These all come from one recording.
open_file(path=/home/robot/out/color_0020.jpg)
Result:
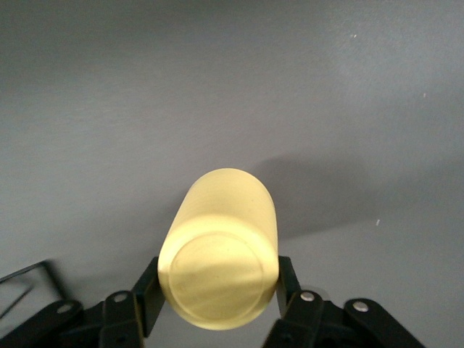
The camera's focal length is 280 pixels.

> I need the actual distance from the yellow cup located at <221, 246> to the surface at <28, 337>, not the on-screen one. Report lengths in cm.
7.4 centimetres
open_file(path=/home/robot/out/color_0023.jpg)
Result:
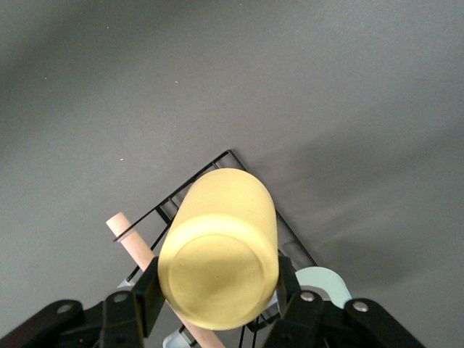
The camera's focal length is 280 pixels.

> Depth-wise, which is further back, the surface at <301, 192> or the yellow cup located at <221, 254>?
the surface at <301, 192>
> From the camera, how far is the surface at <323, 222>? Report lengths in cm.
36.2 centimetres
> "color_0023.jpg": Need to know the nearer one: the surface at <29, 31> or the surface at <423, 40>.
the surface at <423, 40>
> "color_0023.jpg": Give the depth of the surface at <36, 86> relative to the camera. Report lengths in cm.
38.2 centimetres
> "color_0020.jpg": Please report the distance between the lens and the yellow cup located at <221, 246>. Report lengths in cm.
12.7 centimetres
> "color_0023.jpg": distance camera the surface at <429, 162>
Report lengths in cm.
32.9 centimetres
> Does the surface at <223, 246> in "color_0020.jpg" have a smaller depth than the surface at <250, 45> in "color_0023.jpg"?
yes
